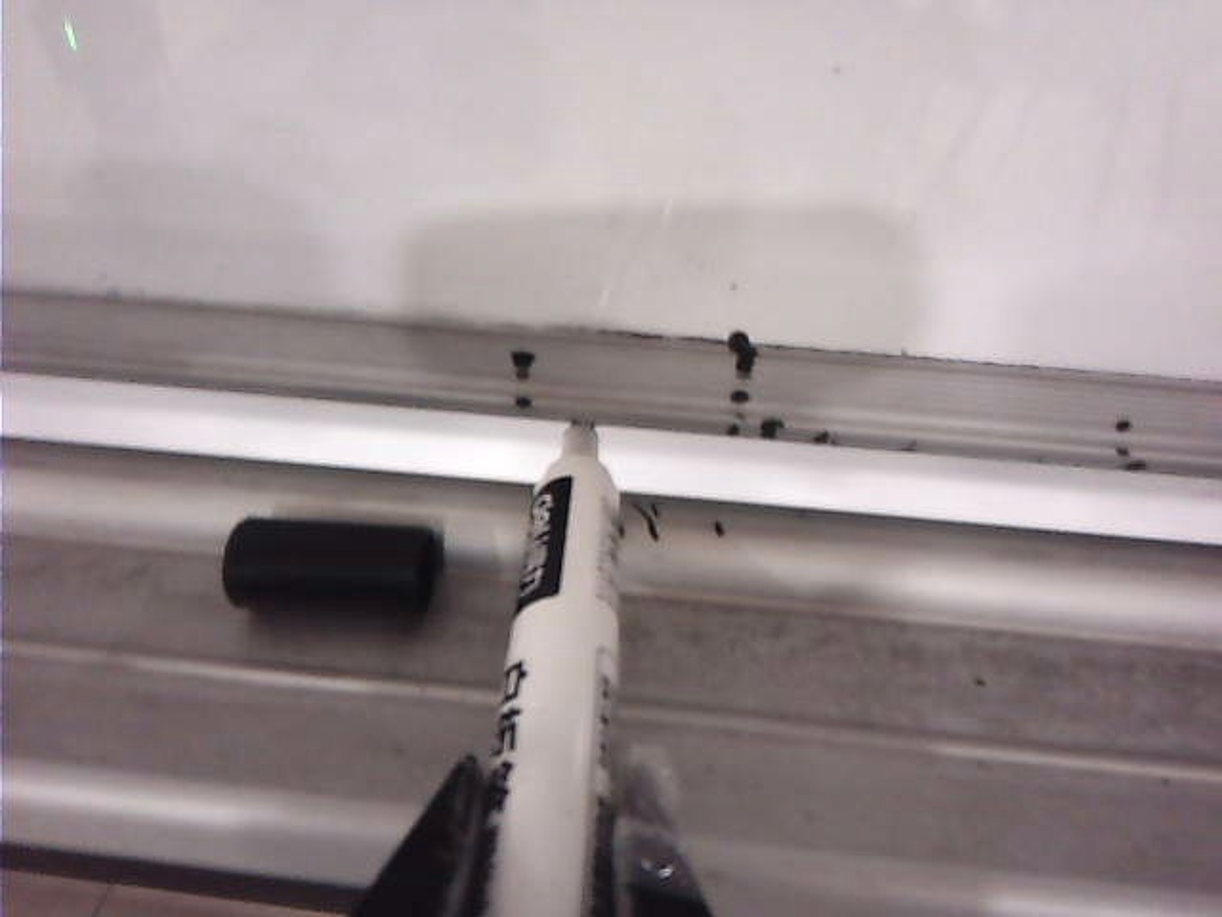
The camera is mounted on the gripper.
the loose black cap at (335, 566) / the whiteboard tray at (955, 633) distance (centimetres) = 10
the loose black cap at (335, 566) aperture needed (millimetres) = 17
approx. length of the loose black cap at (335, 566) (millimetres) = 35
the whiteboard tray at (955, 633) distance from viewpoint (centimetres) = 14
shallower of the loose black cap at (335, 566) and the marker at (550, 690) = marker
